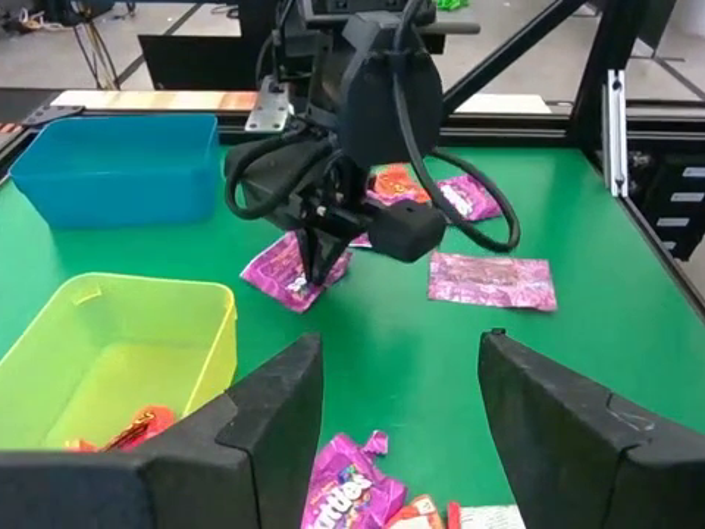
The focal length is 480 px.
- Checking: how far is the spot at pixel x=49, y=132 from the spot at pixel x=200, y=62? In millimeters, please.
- Approx. 1007 mm.
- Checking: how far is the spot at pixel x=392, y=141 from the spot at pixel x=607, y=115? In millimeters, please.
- Approx. 427 mm.
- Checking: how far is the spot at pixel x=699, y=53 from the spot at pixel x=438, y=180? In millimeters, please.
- Approx. 4014 mm.
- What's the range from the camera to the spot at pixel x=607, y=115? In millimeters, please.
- Approx. 569 mm.
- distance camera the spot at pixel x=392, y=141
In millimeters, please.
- Approx. 271 mm.
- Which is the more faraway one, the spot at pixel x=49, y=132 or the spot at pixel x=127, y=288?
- The spot at pixel x=49, y=132.
